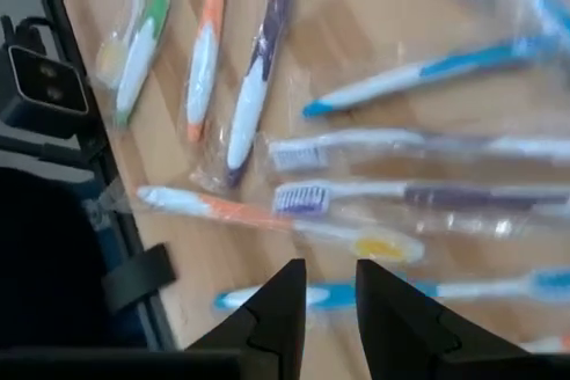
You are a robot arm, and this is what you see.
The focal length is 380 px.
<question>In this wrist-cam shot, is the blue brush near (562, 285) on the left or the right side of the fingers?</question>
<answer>Should be right.</answer>
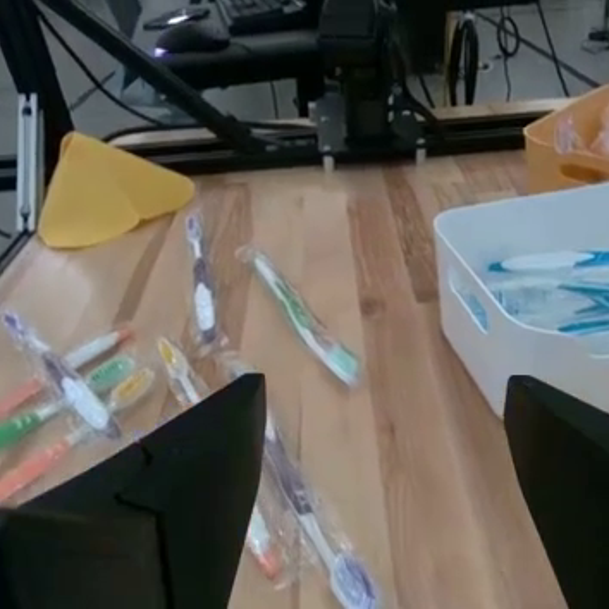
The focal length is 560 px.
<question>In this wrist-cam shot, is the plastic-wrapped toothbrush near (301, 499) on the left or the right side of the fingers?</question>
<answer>Should be left.</answer>
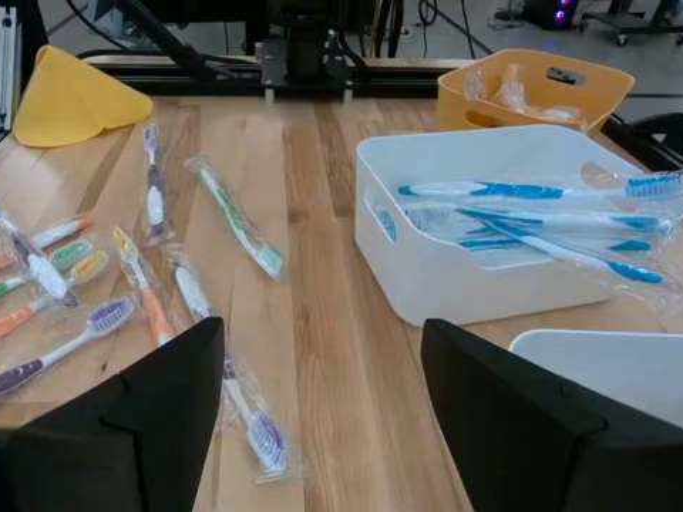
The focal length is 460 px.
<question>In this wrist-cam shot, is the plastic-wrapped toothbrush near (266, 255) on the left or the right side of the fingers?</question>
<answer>Should be left.</answer>
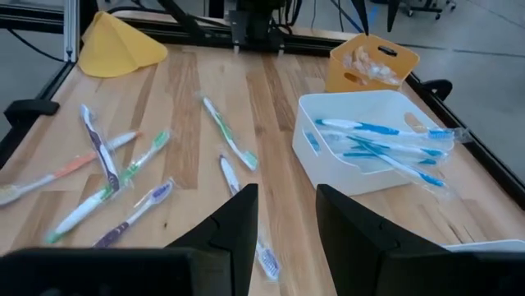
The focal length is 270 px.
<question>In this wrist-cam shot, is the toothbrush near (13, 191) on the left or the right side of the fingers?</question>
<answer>Should be left.</answer>
